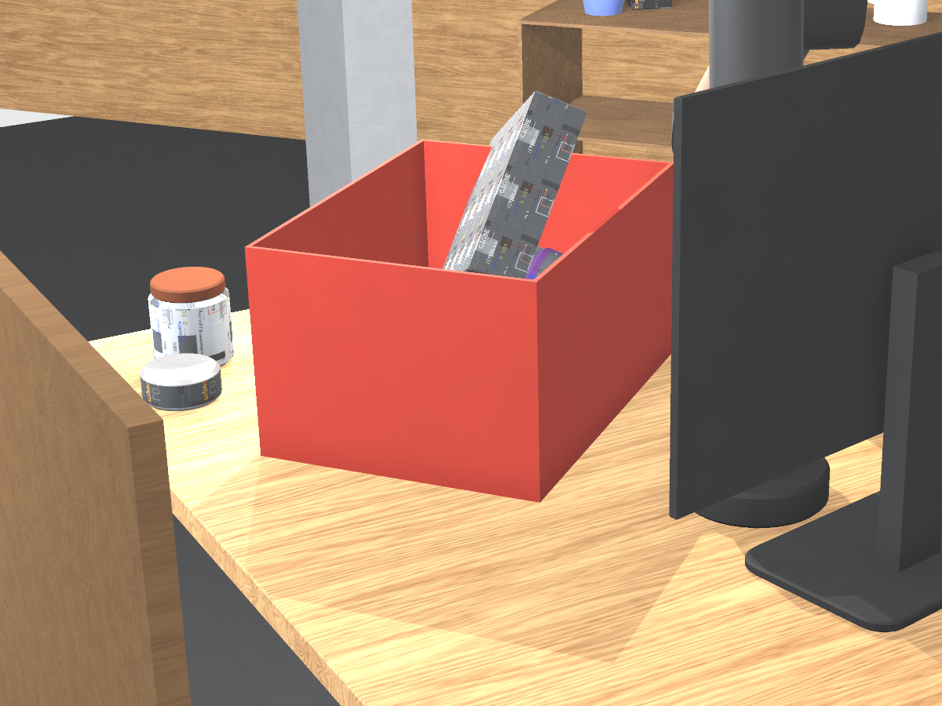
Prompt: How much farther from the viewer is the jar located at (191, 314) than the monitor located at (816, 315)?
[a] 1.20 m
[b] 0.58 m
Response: b

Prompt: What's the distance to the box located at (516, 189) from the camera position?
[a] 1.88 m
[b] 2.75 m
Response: a

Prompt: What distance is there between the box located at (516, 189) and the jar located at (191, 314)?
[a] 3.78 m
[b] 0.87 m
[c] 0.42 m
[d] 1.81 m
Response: c

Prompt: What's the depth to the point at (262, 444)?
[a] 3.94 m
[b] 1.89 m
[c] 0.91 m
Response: b

